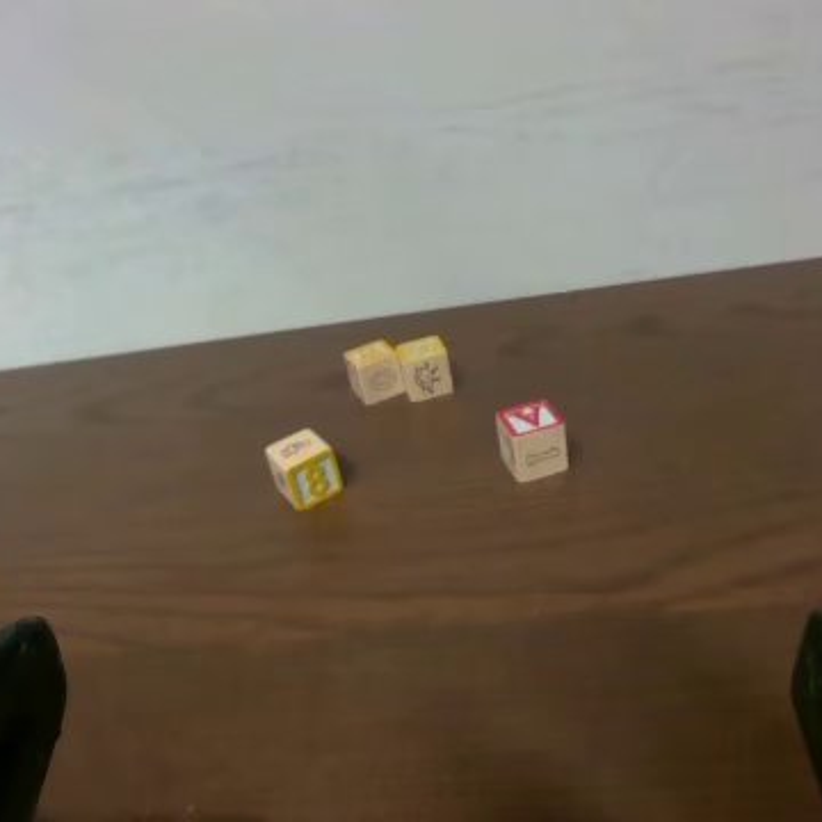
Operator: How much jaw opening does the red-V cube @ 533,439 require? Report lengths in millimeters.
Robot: Just about 34 millimeters.
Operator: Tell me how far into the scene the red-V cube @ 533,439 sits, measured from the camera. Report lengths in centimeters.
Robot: Its depth is about 38.9 centimeters.
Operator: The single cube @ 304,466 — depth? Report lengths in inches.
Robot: Estimated at 15.8 inches.
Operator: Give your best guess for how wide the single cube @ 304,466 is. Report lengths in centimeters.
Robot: Best guess: 3.8 centimeters.
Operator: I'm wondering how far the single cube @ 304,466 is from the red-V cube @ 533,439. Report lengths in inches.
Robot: The distance is about 4.9 inches.
